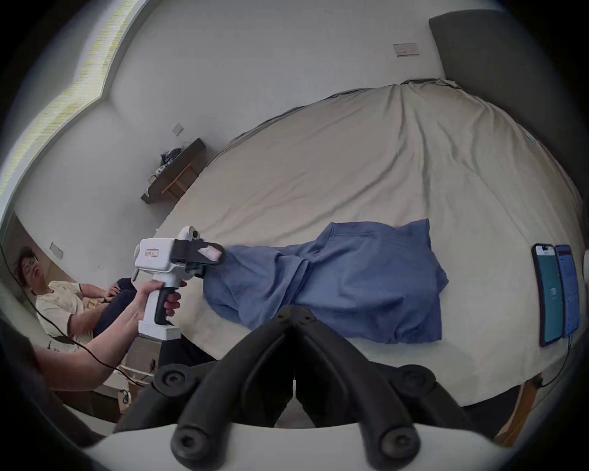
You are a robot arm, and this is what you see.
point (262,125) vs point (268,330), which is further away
Point (262,125)

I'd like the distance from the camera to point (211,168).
113.2 cm

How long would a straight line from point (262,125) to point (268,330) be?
154.3 cm

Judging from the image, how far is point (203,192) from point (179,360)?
80.0 cm

